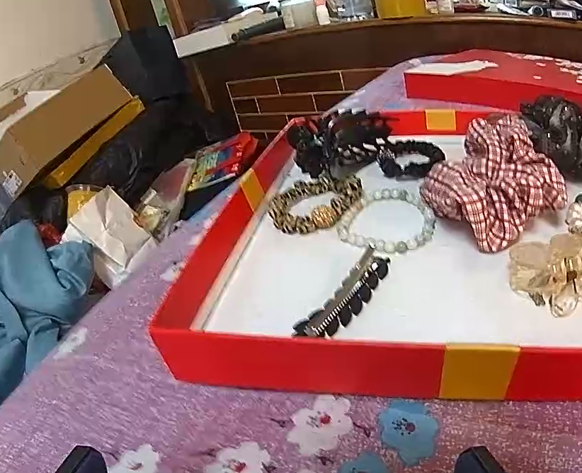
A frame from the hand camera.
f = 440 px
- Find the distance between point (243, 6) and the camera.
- Approximately 1.25 m
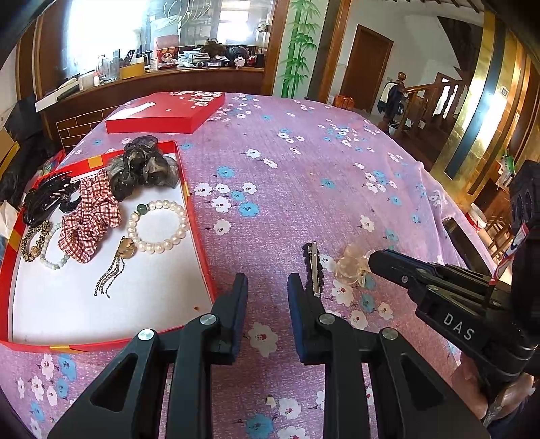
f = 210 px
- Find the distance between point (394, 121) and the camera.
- Approximately 2.41 m
